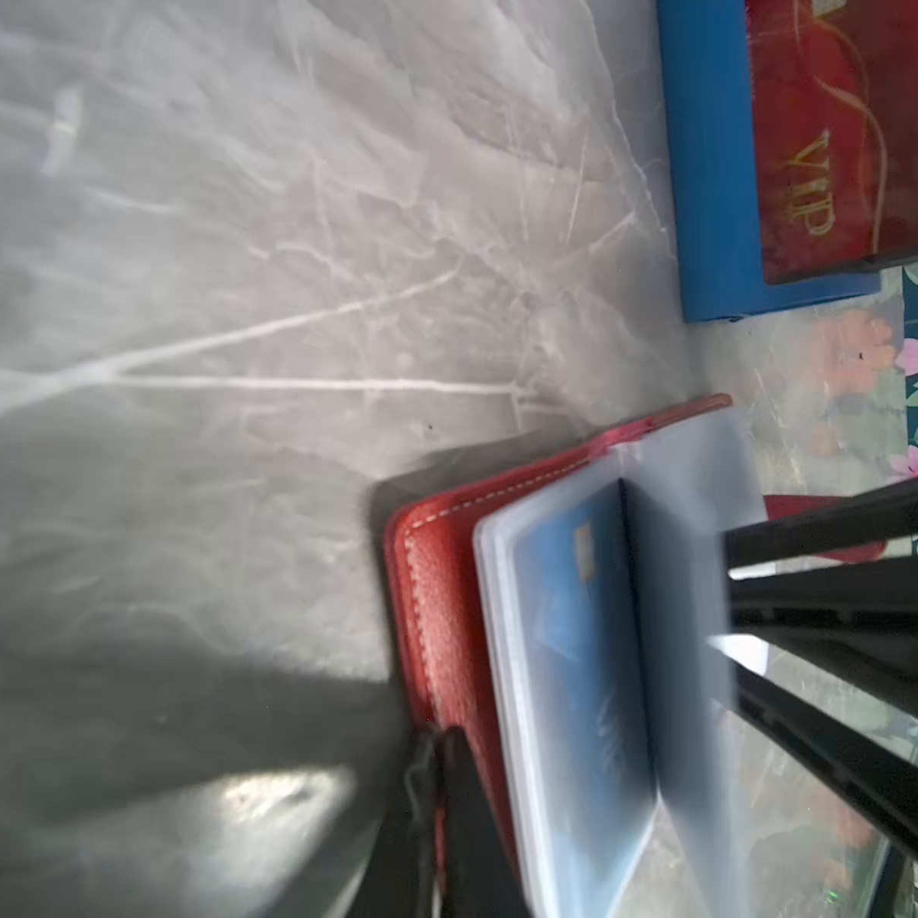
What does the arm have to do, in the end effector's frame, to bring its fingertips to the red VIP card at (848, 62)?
right: 11.9cm / up: 11.8cm / forward: 12.2cm
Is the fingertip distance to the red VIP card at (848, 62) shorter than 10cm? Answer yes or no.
no
